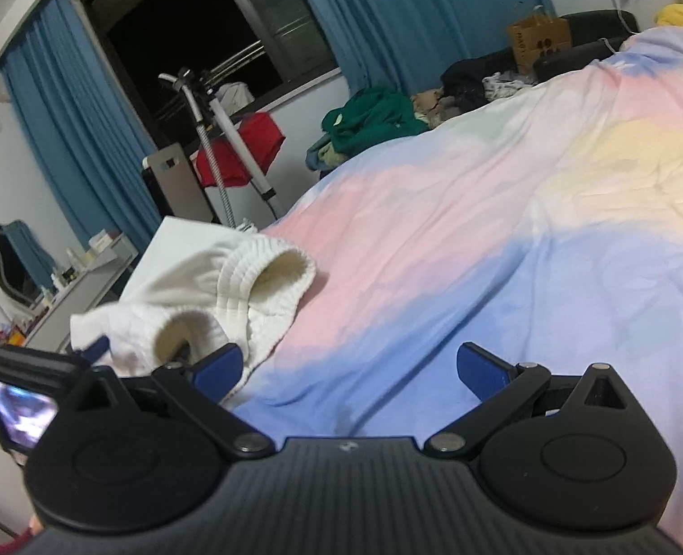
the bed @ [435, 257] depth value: 301 millimetres
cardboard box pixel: [541, 37]
